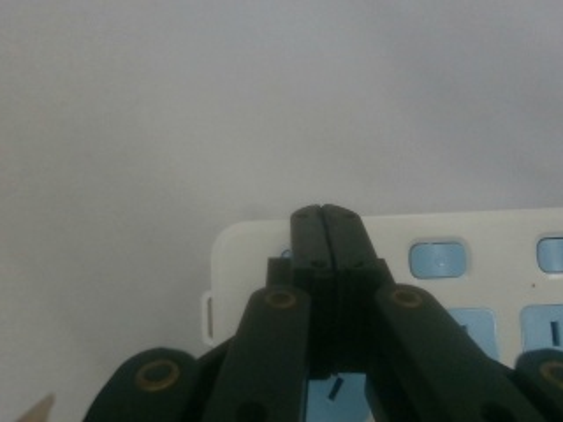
camera range to the spot at (124,196) = 16.0cm
the power strip near (479,264) distance to camera = 12.3cm
dist the spot at (131,187) to the spot at (308,210) = 8.3cm
the spot at (87,247) distance from lens = 15.8cm
depth at the spot at (131,187) = 16.0cm
